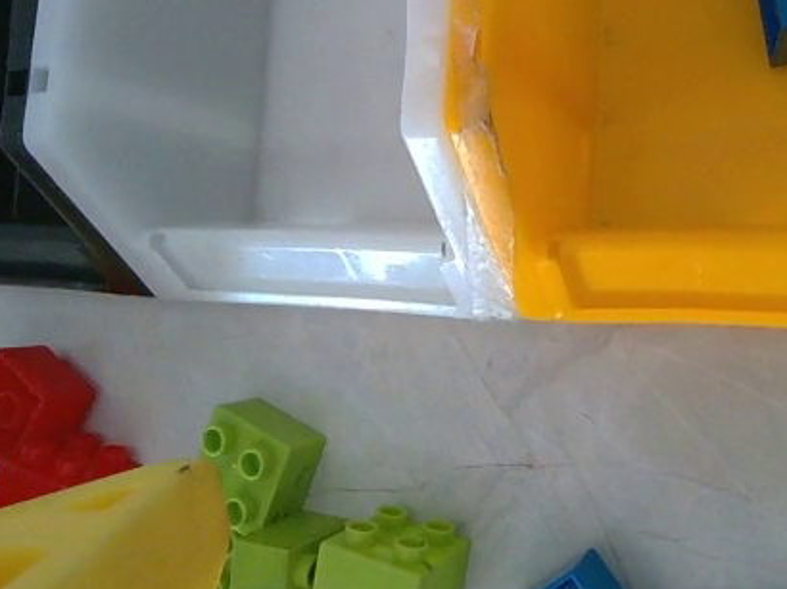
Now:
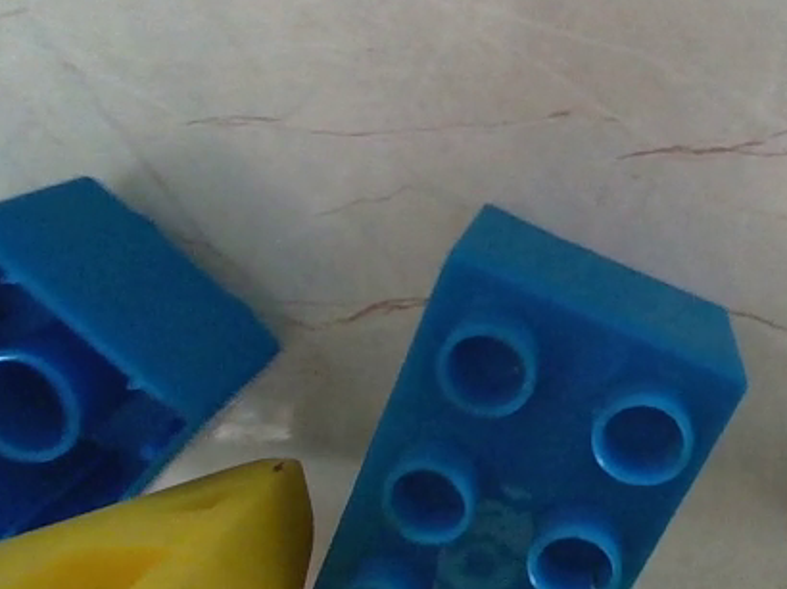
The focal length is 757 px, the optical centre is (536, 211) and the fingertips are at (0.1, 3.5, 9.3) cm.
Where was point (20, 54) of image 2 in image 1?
[566, 481]
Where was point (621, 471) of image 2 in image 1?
out of view
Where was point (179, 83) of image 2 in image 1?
[636, 513]
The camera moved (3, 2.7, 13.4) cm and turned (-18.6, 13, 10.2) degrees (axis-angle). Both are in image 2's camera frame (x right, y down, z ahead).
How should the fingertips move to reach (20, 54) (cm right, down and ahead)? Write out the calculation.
Match in image 1: (566, 481)
Lens distortion: small
Corrected for the turn = (566, 481) rotated by (18.6, -13, -10.2) degrees = (419, 232)
Disparity in x = 419 - 20 = 399 px
Pixels from centre = 419 - 536 = -117 px
Depth = (focal length × move right - pixels from centre × move ahead) / disparity = (757 × 3 - (-117) × 13.4) / 399 = (2271 - (-1567.8)) / 399 = 3838.8 / 399 = 9.6 cm
Right of the camera = (x - centre x) × depth / focal length = (20 - 536) × 9.6 / 757 = -6.5 cm
Down from the camera = (y - centre y) × depth / focal length = (54 - 211) × 9.6 / 757 = -2.0 cm
Offset = (right, down, depth) - fingertips = (-6.5, -2.0, 9.6) - (0.1, 3.5, 9.3) = (-6.6, -5.5, 0.3) cm
Between the fingers? no
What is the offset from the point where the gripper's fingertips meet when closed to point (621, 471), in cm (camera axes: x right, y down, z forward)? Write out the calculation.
Match in image 1: out of view, so can't triangulate
Depth ≈ 7.2 cm
Right of the camera = (x - centre x) × depth / focal length = (621 - 536) × 7.2 / 757 = 0.8 cm
Down from the camera = (y - centre y) × depth / focal length = (471 - 211) × 7.2 / 757 = 2.5 cm
Offset = (right, down, depth) - fingertips = (0.8, 2.5, 7.2) - (0.1, 3.5, 9.3) = (0.7, -1.0, -2.1) cm
Between the fingers? no
